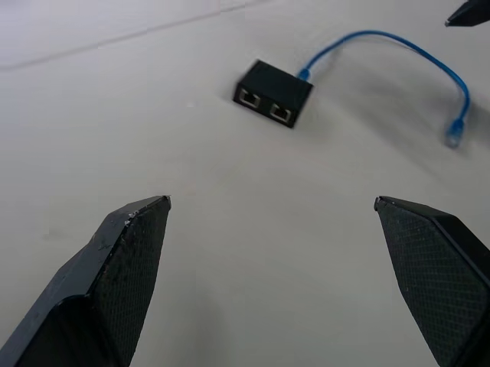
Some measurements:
(1) How wide is the small black box at [268, 91], for grasping purposes?
(A) 5 centimetres
(B) 10 centimetres
(C) 19 centimetres
Solution: A
